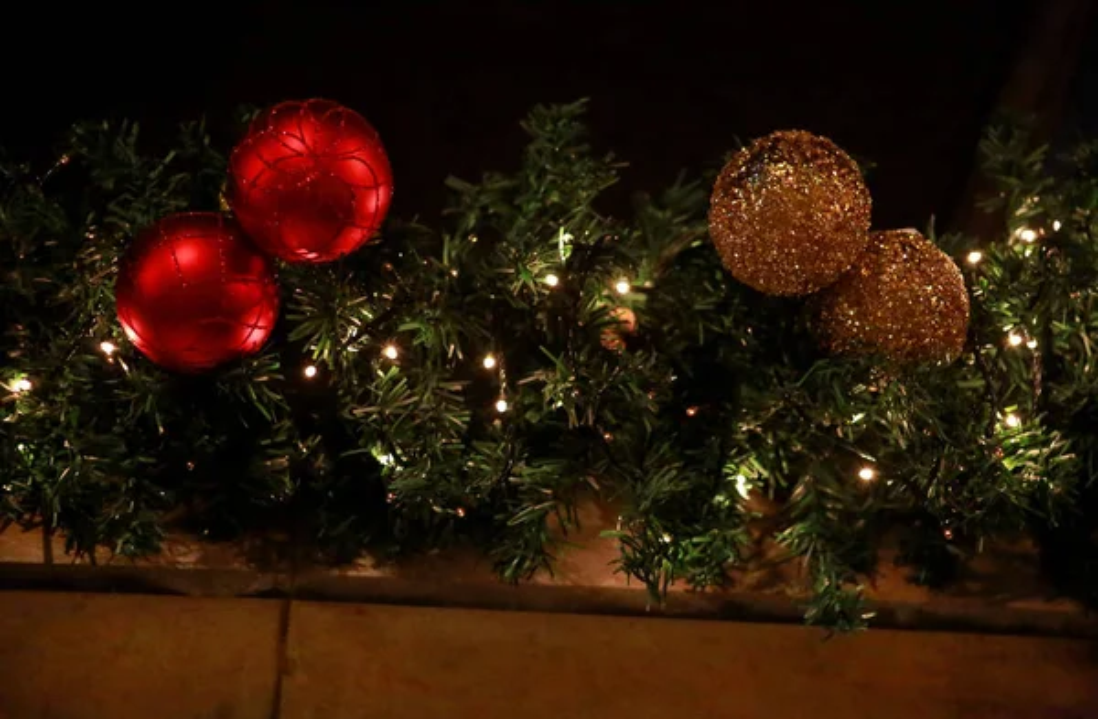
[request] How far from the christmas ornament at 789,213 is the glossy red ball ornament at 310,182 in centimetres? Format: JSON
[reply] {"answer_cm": 24.0}
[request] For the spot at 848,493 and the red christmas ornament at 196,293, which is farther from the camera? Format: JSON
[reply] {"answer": "spot at 848,493"}
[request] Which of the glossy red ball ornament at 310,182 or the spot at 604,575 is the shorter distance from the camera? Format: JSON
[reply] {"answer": "glossy red ball ornament at 310,182"}
